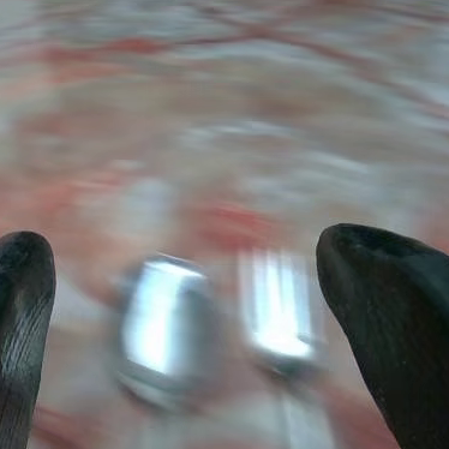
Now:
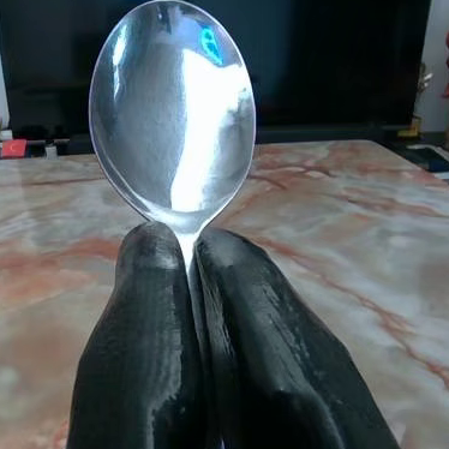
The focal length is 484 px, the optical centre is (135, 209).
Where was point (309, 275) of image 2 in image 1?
[353, 72]
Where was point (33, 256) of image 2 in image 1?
[67, 51]
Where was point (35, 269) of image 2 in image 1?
[69, 61]
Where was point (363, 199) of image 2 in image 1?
[417, 13]
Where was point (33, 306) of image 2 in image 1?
[70, 89]
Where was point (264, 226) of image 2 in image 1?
[310, 32]
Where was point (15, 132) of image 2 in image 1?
out of view
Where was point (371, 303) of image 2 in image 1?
[419, 95]
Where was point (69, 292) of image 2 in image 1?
[106, 79]
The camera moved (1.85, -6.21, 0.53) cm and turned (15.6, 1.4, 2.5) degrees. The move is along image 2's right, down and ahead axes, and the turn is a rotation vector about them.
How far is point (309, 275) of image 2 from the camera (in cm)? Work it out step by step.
In image 1: (353, 72)
Lens distortion: small
Corrected for the turn = (353, 72) rotated by (-15.6, -1.4, -2.5) degrees = (327, 199)
Parallax in y = 199 - 275 = -76 px
Pixels from centre = 199 - 209 = -10 px
Depth = (focal length * move down - pixels from centre * move ahead) / parallax = (484 * (-6.21) - (-10) * 0.53) / (-76) = (-3005.64 - (-5.3)) / (-76) = -3000.34 / (-76) = 39.5 cm
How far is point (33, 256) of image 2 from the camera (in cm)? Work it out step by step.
In image 1: (67, 51)
Lens distortion: small
Corrected for the turn = (67, 51) rotated by (-15.6, -1.4, -2.5) degrees = (55, 191)
Parallax in y = 191 - 256 = -65 px
Pixels from centre = 191 - 209 = -18 px
Depth = (focal length * move down - pixels from centre * move ahead) / parallax = (484 * (-6.21) - (-18) * 0.53) / (-65) = (-3005.64 - (-9.54)) / (-65) = -2996.1 / (-65) = 46.1 cm
